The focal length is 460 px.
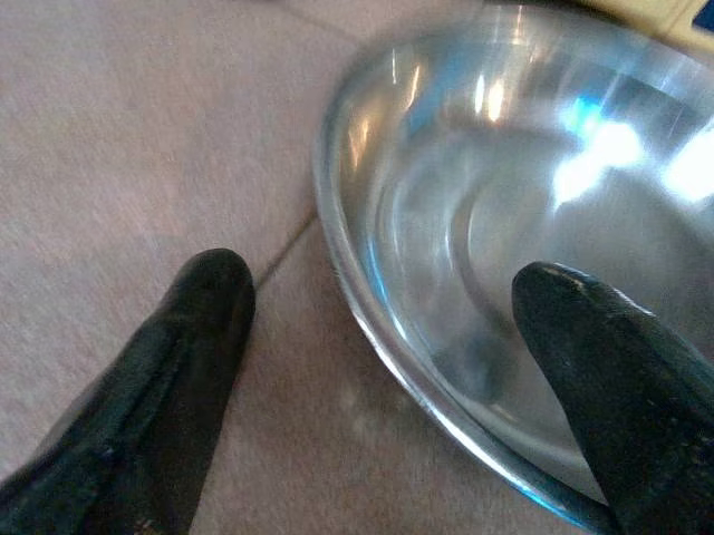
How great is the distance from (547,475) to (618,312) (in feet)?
0.10

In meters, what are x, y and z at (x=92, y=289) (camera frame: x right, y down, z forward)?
(-0.064, 0.005, 0.106)

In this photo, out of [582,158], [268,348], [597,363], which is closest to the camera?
[597,363]

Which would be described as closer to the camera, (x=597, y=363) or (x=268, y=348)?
(x=597, y=363)

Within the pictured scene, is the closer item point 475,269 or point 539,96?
point 475,269

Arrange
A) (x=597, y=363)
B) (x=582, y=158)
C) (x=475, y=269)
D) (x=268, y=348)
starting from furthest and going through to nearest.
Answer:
(x=582, y=158)
(x=475, y=269)
(x=268, y=348)
(x=597, y=363)

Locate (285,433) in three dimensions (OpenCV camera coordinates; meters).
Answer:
(-0.016, 0.036, 0.095)

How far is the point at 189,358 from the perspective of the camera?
0.07 m

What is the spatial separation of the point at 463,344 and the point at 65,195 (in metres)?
0.11

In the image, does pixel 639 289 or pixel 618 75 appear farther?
pixel 618 75

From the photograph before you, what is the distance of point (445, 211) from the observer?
138 millimetres

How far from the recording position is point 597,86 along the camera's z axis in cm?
16.5

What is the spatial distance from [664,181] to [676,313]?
0.05m

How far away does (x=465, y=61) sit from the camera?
0.506 feet

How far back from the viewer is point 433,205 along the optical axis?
0.450 ft

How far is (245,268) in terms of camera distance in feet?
0.31

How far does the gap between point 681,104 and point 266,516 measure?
195 mm

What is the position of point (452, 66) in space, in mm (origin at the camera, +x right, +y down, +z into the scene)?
(32, -69, 152)

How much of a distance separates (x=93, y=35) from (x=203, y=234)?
0.10 meters

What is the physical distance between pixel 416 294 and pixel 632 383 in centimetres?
5.9

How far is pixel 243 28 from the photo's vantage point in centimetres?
18.8

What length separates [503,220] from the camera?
0.467 feet

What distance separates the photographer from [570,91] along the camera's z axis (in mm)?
164
